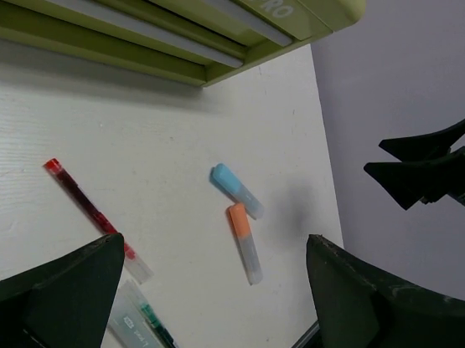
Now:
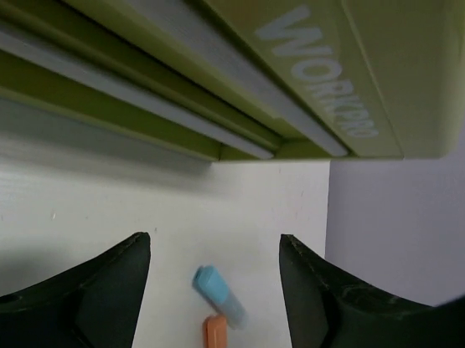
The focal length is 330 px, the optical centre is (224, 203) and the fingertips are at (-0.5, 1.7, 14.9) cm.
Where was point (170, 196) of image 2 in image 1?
[176, 113]
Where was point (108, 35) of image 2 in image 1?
out of view
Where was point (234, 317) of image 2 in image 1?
[250, 205]
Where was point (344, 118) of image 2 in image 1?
[262, 1]
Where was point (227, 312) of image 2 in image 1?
[242, 200]
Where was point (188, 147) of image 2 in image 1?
[179, 73]
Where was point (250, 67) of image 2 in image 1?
out of view
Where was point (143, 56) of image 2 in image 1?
out of view
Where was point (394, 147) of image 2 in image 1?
[316, 21]
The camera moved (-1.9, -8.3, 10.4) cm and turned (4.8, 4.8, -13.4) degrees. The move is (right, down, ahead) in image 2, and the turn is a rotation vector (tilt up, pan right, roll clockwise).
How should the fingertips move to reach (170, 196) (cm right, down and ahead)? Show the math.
Same point in image 1: (176, 113)
Lens distortion: small
Corrected for the turn = (176, 113) rotated by (-4.8, -4.8, 13.4) degrees = (168, 129)
Shift in y = 129 − 196 = -67 px
Pixels from centre = 129 − 203 = -74 px
Depth = (focal length × move down − pixels from centre × move ahead) ÷ shift = (330 × (-8.3) − (-74) × 10.4) ÷ (-67) = (-2739 − (-769.6)) ÷ (-67) = -1969.4 ÷ (-67) = 29.4 cm
Right of the camera = (x − centre x) × depth ÷ focal length = (170 − 224) × 29.4 ÷ 330 = -4.8 cm
Down from the camera = (y − centre y) × depth ÷ focal length = (196 − 203) × 29.4 ÷ 330 = -0.6 cm
Offset = (right, down, depth) − fingertips = (-4.8, -0.6, 29.4) − (-0.5, 1.7, 14.9) = (-4.3, -2.3, 14.5) cm
Between the fingers? no
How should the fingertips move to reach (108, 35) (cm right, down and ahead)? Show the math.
Same point in image 1: out of view, so can't triangulate
Depth by eye ≈ 13.2 cm
Right of the camera = (x − centre x) × depth ÷ focal length = (108 − 224) × 13.2 ÷ 330 = -4.6 cm
Down from the camera = (y − centre y) × depth ÷ focal length = (35 − 203) × 13.2 ÷ 330 = -6.7 cm
Offset = (right, down, depth) − fingertips = (-4.6, -6.7, 13.2) − (-0.5, 1.7, 14.9) = (-4.1, -8.4, -1.7) cm
Between the fingers? no
